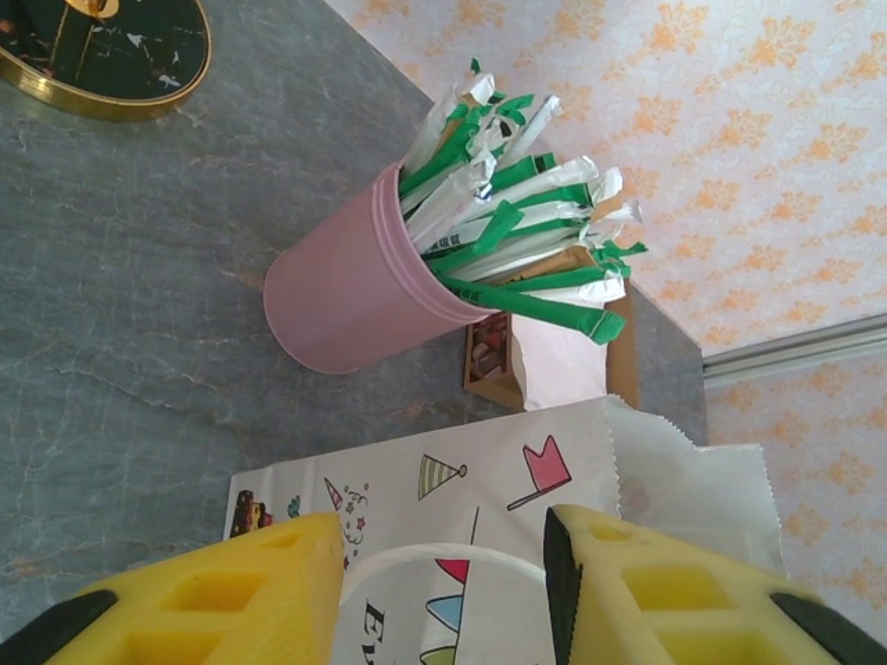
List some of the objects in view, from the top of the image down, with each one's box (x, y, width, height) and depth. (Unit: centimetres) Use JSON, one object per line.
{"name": "green round gold-rimmed tray", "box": [0, 0, 212, 121], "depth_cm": 34.4}
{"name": "wrapped straw", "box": [407, 151, 89, 101], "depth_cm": 26.6}
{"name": "pink cup", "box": [263, 165, 229, 209], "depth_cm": 32.1}
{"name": "wrapped straw", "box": [439, 276, 186, 68], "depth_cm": 22.5}
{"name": "small cardboard box", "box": [463, 288, 176, 123], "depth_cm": 48.2}
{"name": "white paper bag", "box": [226, 398, 552, 267], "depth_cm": 17.6}
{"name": "white paper bag", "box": [607, 398, 177, 176], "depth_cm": 21.2}

